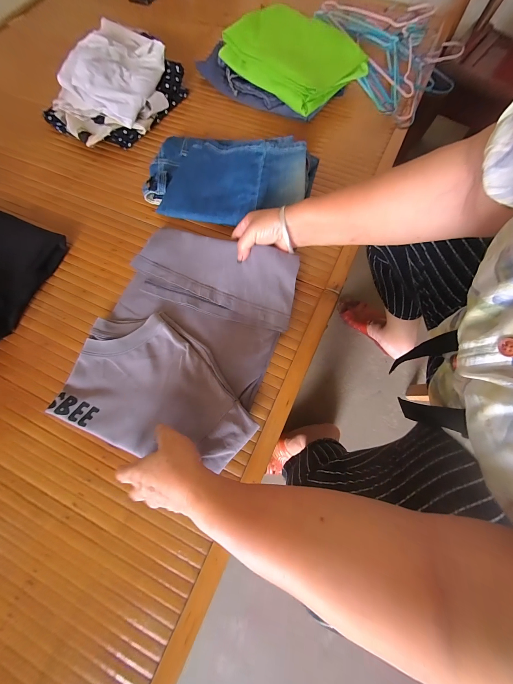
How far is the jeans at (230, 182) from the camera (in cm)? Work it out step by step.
Edges: (146, 182), (313, 181)
Physical size ≈ 31.9 cm
Size in the image = sqrt((313 - 146)^2 + (182 - 181)^2) = 167 px
Focal length ≈ 250 px
Depth = focal length * physical size / size in the image = 250 * 31.9 / 167 = 47.8 cm
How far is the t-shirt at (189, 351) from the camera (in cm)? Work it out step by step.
Edges: (203, 235), (139, 457)
Physical size ≈ 34.3 cm
Size in the image = sqrt((203 - 139)^2 + (457 - 235)^2) = 231 px
Depth = focal length * physical size / size in the image = 250 * 34.3 / 231 = 37.1 cm
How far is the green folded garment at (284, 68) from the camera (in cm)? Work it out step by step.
Edges: (239, 19), (344, 87)
Physical size ≈ 27.2 cm
Size in the image = sqrt((344 - 239)^2 + (87 - 19)^2) = 125 px
Depth = focal length * physical size / size in the image = 250 * 27.2 / 125 = 54.4 cm
